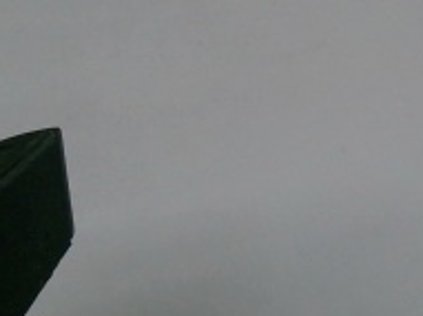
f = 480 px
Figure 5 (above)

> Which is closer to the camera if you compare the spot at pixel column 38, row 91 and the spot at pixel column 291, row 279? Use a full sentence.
Weighing the spot at pixel column 38, row 91 against the spot at pixel column 291, row 279 for camera distance, the nearer is the spot at pixel column 291, row 279.
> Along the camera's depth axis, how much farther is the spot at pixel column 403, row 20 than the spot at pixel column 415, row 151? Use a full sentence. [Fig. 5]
The camera's distance to the spot at pixel column 403, row 20 is greater than its distance to the spot at pixel column 415, row 151 by 0.069 meters.
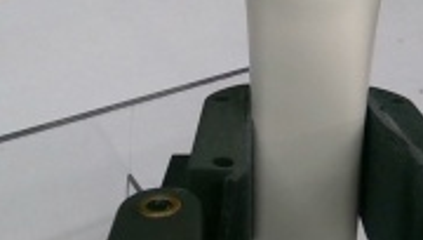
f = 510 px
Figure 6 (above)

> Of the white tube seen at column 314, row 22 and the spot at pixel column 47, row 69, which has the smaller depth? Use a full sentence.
Between the spot at pixel column 47, row 69 and the white tube seen at column 314, row 22, the nearer to the camera turns out to be the white tube seen at column 314, row 22.
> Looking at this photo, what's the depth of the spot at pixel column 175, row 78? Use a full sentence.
Measured from the camera, the spot at pixel column 175, row 78 is 0.274 meters away.
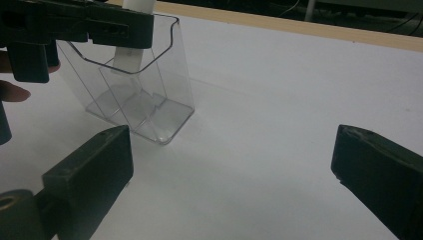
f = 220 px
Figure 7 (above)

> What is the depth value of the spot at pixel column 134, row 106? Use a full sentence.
The z-distance from the camera to the spot at pixel column 134, row 106 is 0.184 meters.
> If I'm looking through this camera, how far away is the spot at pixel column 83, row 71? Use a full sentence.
From where the picture was taken, the spot at pixel column 83, row 71 is about 0.187 meters away.
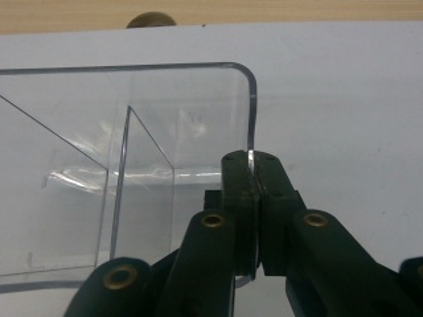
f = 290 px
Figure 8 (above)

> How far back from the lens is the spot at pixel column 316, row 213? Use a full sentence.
From the viewpoint of this photo, the spot at pixel column 316, row 213 is 0.072 meters away.
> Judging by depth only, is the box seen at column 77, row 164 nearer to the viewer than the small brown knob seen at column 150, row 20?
Yes.
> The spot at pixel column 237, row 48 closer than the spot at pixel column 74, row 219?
No.
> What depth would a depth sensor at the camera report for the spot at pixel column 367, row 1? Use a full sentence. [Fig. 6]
The distance from the camera to the spot at pixel column 367, row 1 comes out to 0.088 meters.
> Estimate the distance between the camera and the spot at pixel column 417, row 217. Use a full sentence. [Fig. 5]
The distance from the camera to the spot at pixel column 417, row 217 comes out to 0.210 meters.
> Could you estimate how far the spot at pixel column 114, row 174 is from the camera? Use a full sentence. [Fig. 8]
The estimated depth of the spot at pixel column 114, row 174 from the camera is 0.199 meters.
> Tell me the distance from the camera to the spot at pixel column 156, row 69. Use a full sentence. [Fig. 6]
From where the picture was taken, the spot at pixel column 156, row 69 is about 0.278 meters away.
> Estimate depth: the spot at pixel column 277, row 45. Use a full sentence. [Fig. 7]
The spot at pixel column 277, row 45 has a depth from the camera of 0.325 meters.
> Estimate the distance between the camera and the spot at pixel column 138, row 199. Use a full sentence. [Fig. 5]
Measured from the camera, the spot at pixel column 138, row 199 is 0.215 meters away.
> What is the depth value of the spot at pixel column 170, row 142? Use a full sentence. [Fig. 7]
The spot at pixel column 170, row 142 sits 0.218 meters from the camera.
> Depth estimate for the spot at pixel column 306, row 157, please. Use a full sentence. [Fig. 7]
Looking through the camera, the spot at pixel column 306, row 157 is about 0.194 meters away.
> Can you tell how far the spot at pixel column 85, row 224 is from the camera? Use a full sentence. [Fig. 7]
The distance from the camera to the spot at pixel column 85, row 224 comes out to 0.061 meters.
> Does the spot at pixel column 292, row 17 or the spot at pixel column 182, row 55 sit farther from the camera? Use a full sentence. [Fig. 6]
Of the pair the spot at pixel column 292, row 17 and the spot at pixel column 182, row 55, the one farther out is the spot at pixel column 182, row 55.
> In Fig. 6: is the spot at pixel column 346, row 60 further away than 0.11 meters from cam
No.
